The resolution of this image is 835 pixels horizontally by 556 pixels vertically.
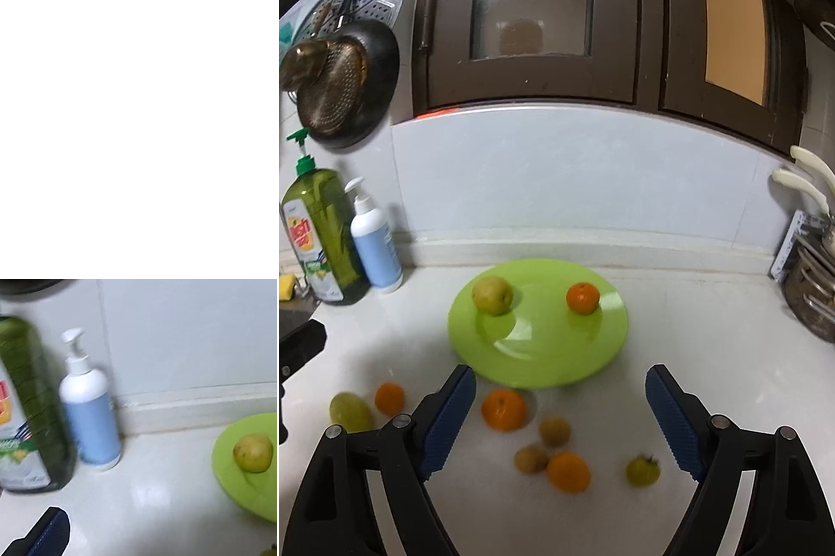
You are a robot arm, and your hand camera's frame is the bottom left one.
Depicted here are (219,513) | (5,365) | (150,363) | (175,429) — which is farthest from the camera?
(175,429)

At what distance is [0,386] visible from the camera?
0.866 ft

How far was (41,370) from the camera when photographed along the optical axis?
0.996 feet

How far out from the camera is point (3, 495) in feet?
1.165

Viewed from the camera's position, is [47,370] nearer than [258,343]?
Yes

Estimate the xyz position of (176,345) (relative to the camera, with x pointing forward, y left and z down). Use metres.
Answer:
(0.378, -0.052, -0.101)

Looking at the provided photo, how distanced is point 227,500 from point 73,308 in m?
0.314

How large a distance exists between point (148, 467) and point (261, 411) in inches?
8.13

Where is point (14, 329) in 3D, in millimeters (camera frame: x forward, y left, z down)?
(268, 137, -95)

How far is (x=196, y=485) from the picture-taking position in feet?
1.085

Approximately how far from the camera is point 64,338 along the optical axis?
282mm

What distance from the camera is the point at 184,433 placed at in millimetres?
423

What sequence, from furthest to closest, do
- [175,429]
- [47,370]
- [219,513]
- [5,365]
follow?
[175,429] → [47,370] → [219,513] → [5,365]

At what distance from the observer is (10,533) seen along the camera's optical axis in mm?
298

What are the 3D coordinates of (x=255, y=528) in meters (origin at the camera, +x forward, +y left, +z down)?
(0.261, -0.122, 0.120)

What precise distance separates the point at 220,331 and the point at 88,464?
260 millimetres

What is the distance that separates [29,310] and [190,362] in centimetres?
24.2

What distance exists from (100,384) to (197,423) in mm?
179

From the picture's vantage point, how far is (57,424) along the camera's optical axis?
0.337 m

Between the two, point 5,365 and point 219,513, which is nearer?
point 5,365

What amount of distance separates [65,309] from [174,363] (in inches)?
6.83

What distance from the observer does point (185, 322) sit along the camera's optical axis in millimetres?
360

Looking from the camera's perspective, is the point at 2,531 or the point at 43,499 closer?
the point at 2,531
